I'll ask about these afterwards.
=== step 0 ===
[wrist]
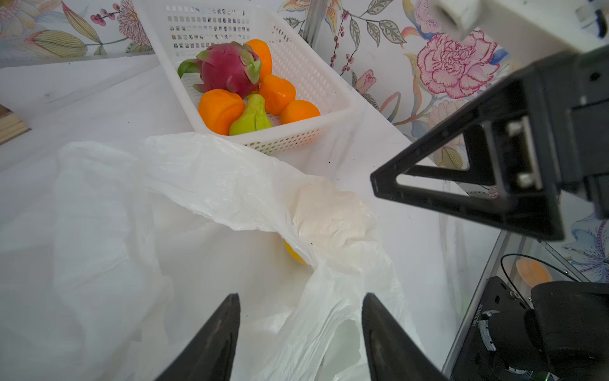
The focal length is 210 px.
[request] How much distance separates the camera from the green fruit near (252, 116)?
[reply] It's about 324 mm away.
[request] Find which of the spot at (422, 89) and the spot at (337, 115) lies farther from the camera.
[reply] I think the spot at (422, 89).
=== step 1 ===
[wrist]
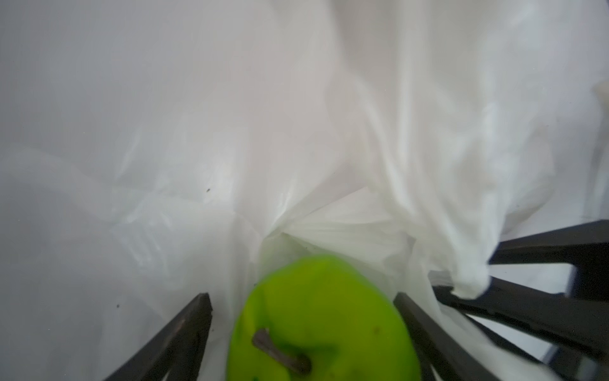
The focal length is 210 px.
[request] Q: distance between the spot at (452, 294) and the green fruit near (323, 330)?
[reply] Looks like 88 mm.
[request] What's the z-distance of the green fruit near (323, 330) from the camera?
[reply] Roughly 73 mm.
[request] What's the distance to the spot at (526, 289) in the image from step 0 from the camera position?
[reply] Its depth is about 381 mm.
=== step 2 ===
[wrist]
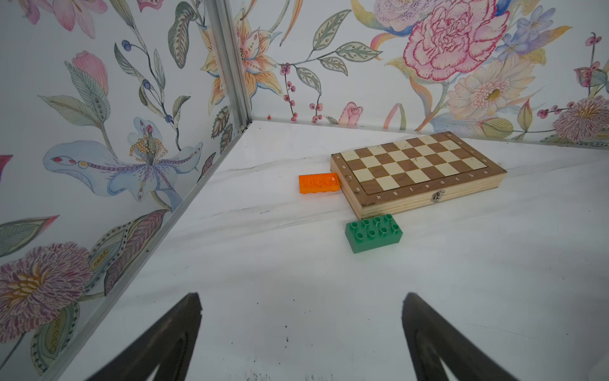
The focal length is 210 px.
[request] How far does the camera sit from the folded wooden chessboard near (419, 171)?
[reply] Close to 328 mm.
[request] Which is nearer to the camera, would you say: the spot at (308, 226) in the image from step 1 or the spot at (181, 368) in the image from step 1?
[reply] The spot at (181, 368) in the image from step 1.
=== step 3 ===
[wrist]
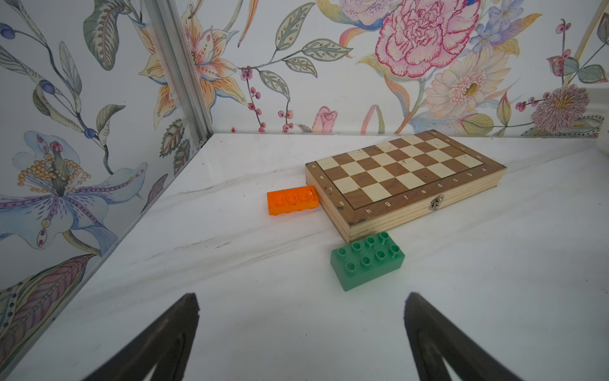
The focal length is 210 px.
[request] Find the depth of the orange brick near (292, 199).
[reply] Approximately 278 mm.
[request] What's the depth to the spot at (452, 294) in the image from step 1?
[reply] Maybe 117 mm.
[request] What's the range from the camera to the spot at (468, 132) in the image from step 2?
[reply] It's 484 mm away.
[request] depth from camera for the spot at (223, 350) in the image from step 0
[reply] Depth: 76 mm.
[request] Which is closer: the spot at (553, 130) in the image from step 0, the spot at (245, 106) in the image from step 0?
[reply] The spot at (553, 130) in the image from step 0.
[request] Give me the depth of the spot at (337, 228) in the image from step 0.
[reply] Depth: 225 mm.
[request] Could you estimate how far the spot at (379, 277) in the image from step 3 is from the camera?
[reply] 208 mm or so.
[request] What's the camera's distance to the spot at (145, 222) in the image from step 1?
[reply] The spot at (145, 222) in the image from step 1 sits about 101 mm away.
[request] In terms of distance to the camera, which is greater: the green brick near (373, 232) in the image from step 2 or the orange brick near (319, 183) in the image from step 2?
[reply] The orange brick lies farther out.
